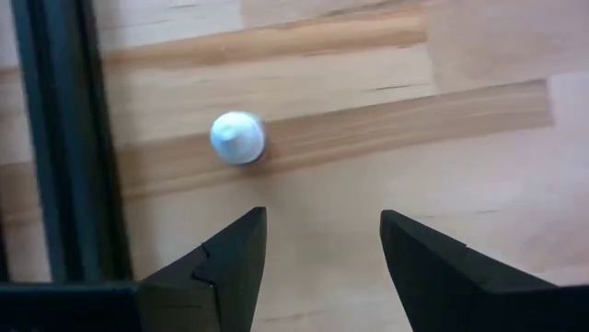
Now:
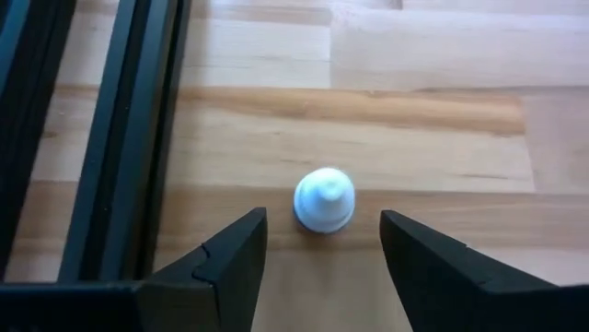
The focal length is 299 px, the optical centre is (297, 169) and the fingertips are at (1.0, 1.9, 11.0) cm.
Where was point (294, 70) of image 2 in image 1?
[206, 16]
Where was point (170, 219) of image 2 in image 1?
[127, 173]
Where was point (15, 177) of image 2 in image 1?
out of view
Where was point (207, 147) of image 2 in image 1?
[142, 106]
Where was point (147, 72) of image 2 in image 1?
[61, 41]
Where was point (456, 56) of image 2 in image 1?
out of view
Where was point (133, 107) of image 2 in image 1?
[59, 82]
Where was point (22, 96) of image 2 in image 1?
out of view
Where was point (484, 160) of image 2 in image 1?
[390, 72]
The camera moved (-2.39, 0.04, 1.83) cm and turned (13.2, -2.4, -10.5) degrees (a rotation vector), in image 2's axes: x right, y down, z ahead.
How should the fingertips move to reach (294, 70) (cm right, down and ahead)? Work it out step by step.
Match in image 1: (206, 16)
Lens distortion: small
Corrected for the turn = (206, 16) rotated by (-13.2, 2.4, 10.5) degrees = (247, 85)
Shift in x = 247 − 294 = -47 px
Pixels from centre = 247 − 297 = -50 px
Depth = (focal length × move right − pixels from centre × move ahead) ÷ shift = (299 × (-2.39) − (-50) × 1.83) ÷ (-47) = (-714.61 − (-91.5)) ÷ (-47) = -623.11 ÷ (-47) = 13.3 cm
Right of the camera = (x − centre x) × depth ÷ focal length = (294 − 297) × 13.3 ÷ 299 = -0.1 cm
Down from the camera = (y − centre y) × depth ÷ focal length = (70 − 169) × 13.3 ÷ 299 = -4.4 cm
From the fingertips = (right, down, depth) − fingertips = (-0.1, -4.4, 13.3) − (1.0, 1.9, 11.0) = (-1.1, -6.3, 2.3) cm
Between the fingers? no
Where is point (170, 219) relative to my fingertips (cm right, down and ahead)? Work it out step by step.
Match in image 1: (127, 173)
Lens distortion: small
Corrected for the turn = (127, 173) rotated by (-13.2, 2.4, 10.5) degrees = (136, 212)
Shift in x = 136 − 170 = -34 px
Pixels from centre = 136 − 297 = -161 px
Depth = (focal length × move right − pixels from centre × move ahead) ÷ shift = (299 × (-2.39) − (-161) × 1.83) ÷ (-34) = (-714.61 − (-294.63)) ÷ (-34) = -419.98 ÷ (-34) = 12.4 cm
Right of the camera = (x − centre x) × depth ÷ focal length = (170 − 297) × 12.4 ÷ 299 = -5.3 cm
Down from the camera = (y − centre y) × depth ÷ focal length = (219 − 169) × 12.4 ÷ 299 = 2.1 cm
From the fingertips = (right, down, depth) − fingertips = (-5.3, 2.1, 12.4) − (1.0, 1.9, 11.0) = (-6.3, 0.2, 1.4) cm
Between the fingers? no
